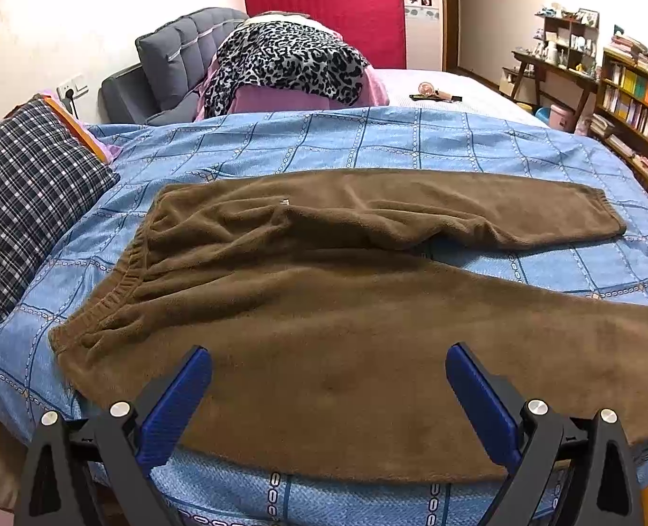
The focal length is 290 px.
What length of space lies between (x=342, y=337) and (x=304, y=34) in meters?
1.333

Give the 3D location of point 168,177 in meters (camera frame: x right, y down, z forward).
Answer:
(-0.306, -0.167, 0.498)

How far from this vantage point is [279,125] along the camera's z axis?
637mm

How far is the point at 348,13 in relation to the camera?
7.889 ft

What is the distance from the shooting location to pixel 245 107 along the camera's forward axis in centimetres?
95.6

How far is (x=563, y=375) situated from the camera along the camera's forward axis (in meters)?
0.200

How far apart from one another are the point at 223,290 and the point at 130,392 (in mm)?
151

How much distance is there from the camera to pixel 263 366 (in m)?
0.249

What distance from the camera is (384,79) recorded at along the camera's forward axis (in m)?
1.826

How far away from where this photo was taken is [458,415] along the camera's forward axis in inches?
7.96

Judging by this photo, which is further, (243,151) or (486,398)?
(243,151)

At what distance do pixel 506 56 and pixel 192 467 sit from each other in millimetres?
4781

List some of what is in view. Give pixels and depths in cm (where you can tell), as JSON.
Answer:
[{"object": "ribbed elastic waistband", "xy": [118, 282], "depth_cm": 32.5}, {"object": "bed", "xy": [380, 139], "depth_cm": 59.3}, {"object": "checked pillow", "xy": [18, 197]}, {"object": "brown fleece pants", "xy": [332, 329], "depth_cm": 27.6}]

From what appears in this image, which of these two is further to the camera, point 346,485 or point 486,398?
point 346,485

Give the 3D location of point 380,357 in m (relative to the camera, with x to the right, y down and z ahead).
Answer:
(0.051, 0.086, 0.252)

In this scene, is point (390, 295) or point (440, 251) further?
point (440, 251)

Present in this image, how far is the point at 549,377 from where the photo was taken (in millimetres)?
203

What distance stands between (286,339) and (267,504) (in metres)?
0.156
